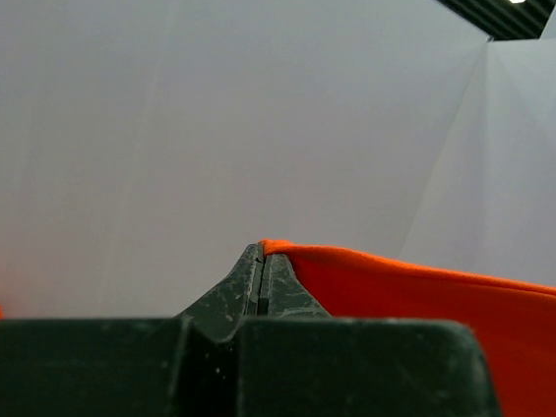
1. If you measured from the camera, would the spot at column 477, row 104 or the spot at column 180, row 180 be closer? Reply in plain English.
The spot at column 180, row 180, by the look of it.
2. how far away is the spot at column 108, row 150 from the spot at column 399, row 95
In cm, please. Roughly is fine. Tell me briefly.
73 centimetres
3. Give me the range from the camera to the spot at column 108, row 150. In cm, please. Roughly is fine. Answer in a sentence.
The camera is 76 centimetres from the spot at column 108, row 150.
4. How far away from the viewer does the spot at column 399, row 95 sit, in cm? Roughly is fine. Tell me briefly.
Maybe 102 centimetres.
5. The spot at column 127, row 244 is how far from the spot at column 477, row 104, in cm? Roughly is fine. Tell me briefly.
98 centimetres
